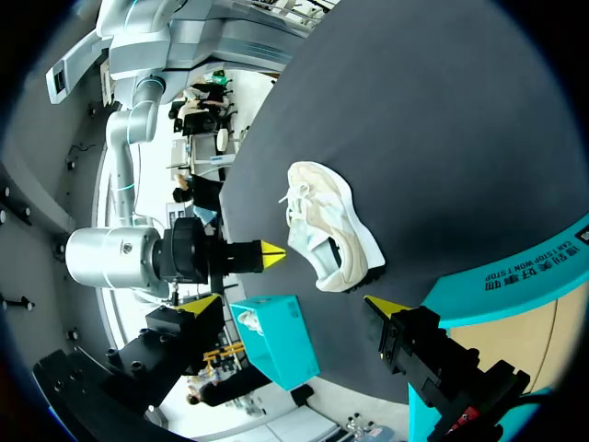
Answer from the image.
Q: Please report the distance between the lens and the spot at (x=162, y=326). Give it in cm.
A: The spot at (x=162, y=326) sits about 5.9 centimeters away.
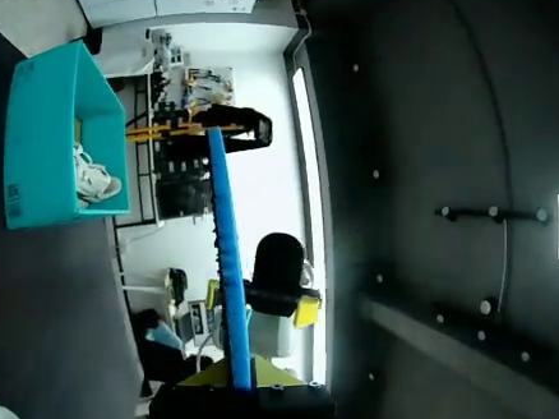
Q: Please report the distance between the lens and the spot at (x=79, y=162). Give it in cm.
A: The spot at (x=79, y=162) sits about 41.0 centimeters away.
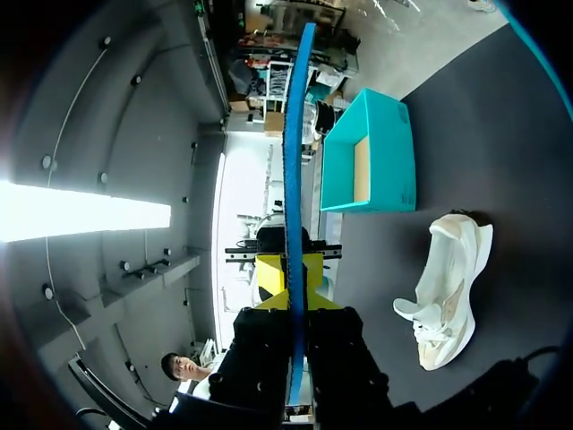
Q: Please report the distance between the lens and the spot at (x=413, y=208). Give it in cm.
A: The spot at (x=413, y=208) sits about 38.5 centimeters away.
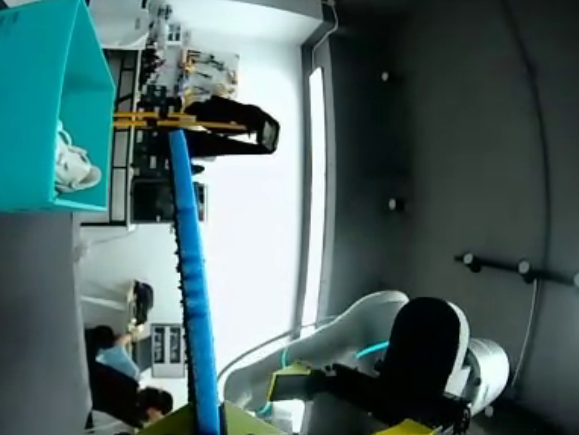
Q: Please report the distance between the lens and the spot at (x=202, y=162). Give it in cm.
A: The spot at (x=202, y=162) sits about 302.4 centimeters away.
